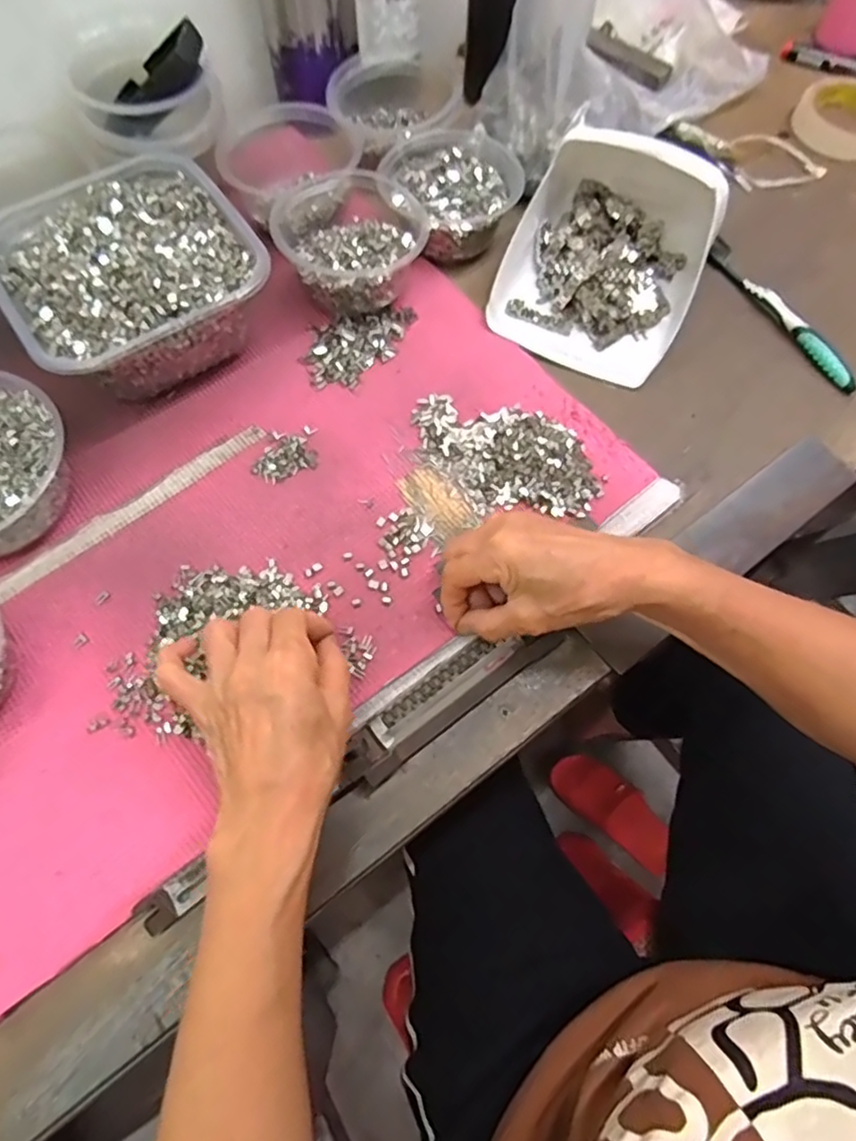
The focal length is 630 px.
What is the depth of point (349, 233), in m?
0.478
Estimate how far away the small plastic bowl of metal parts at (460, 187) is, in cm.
54.3
